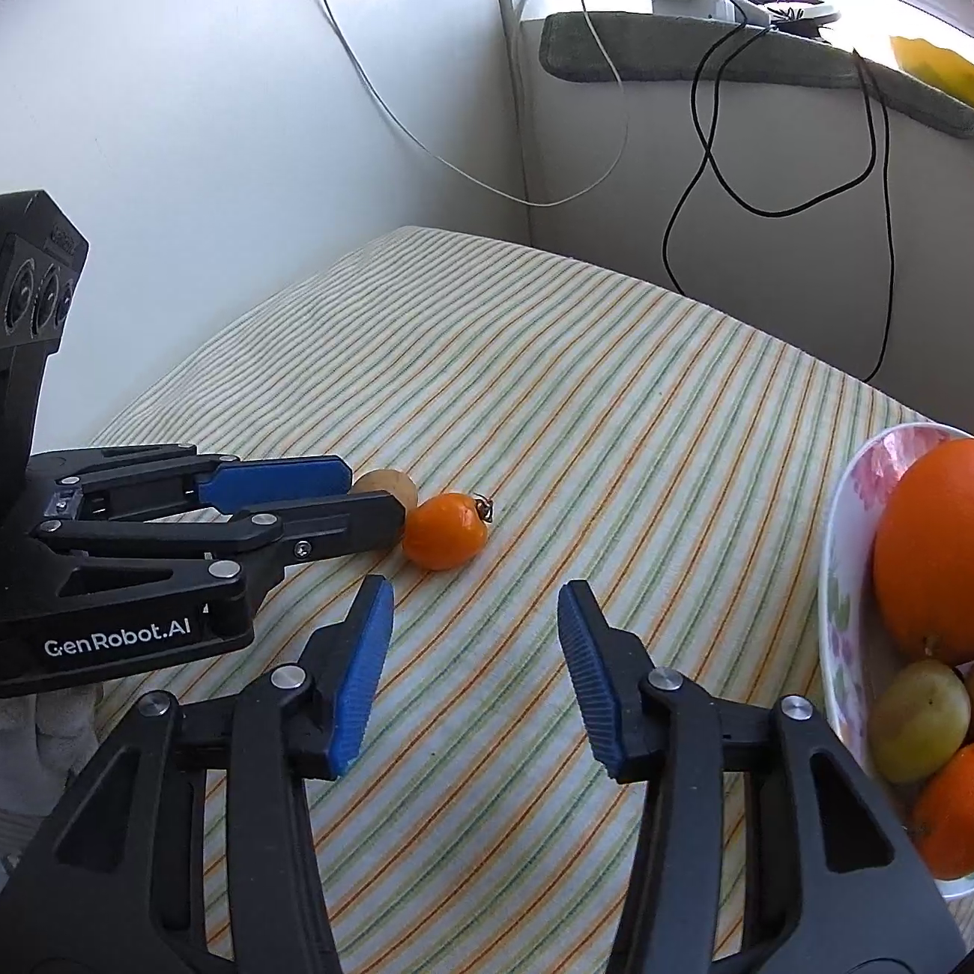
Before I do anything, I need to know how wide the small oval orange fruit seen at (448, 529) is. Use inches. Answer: Maybe 1.1 inches.
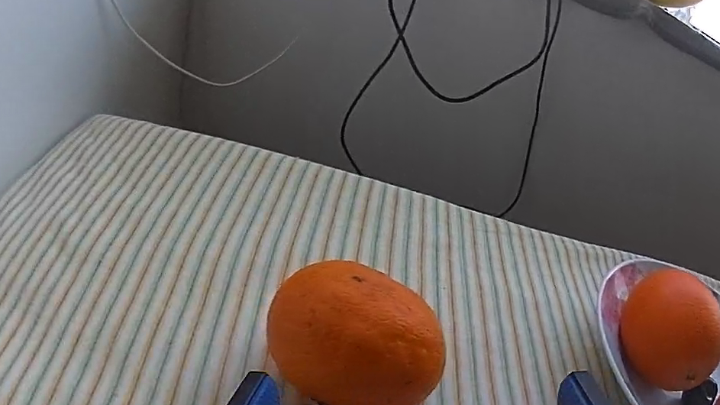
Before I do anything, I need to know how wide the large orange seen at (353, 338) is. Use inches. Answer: Maybe 2.8 inches.
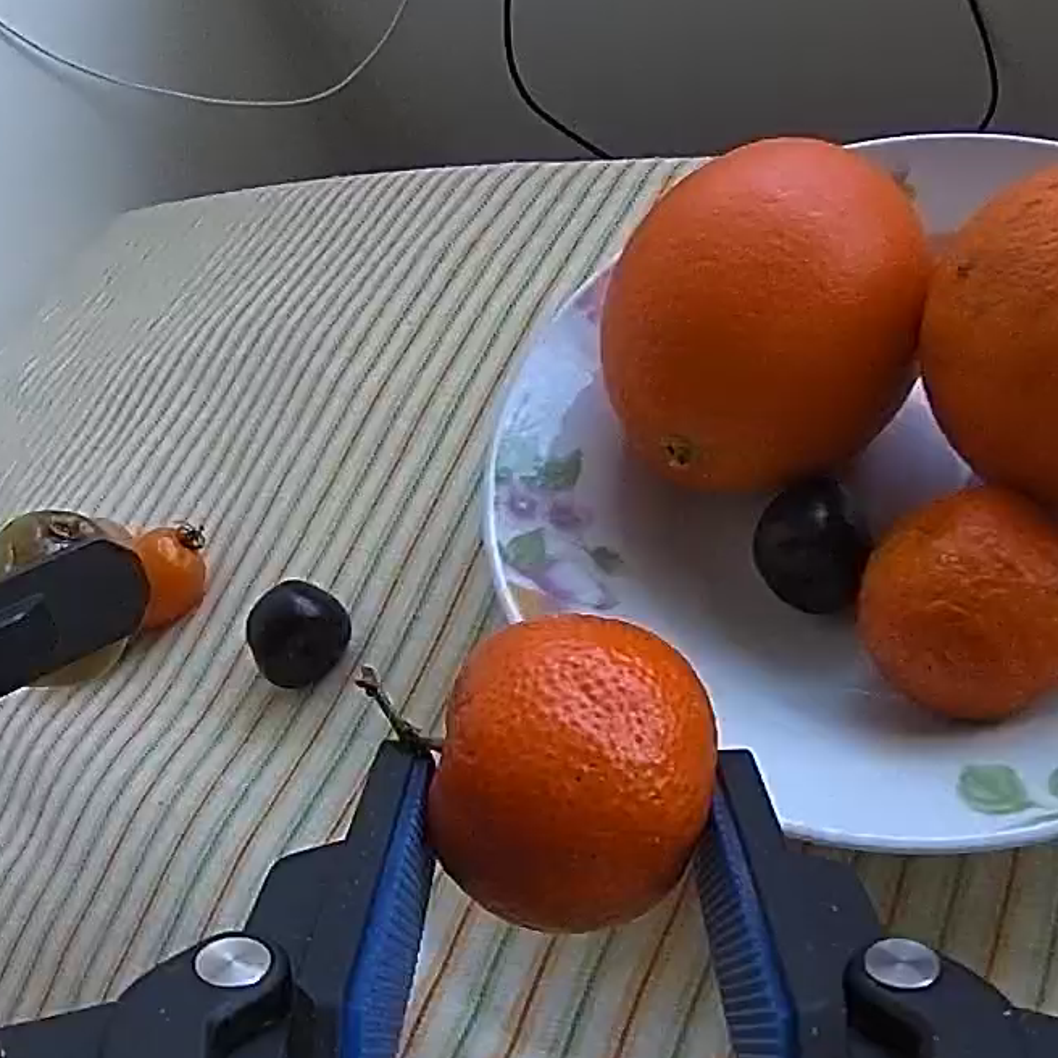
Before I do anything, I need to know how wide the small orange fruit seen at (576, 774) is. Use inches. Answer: Maybe 1.2 inches.
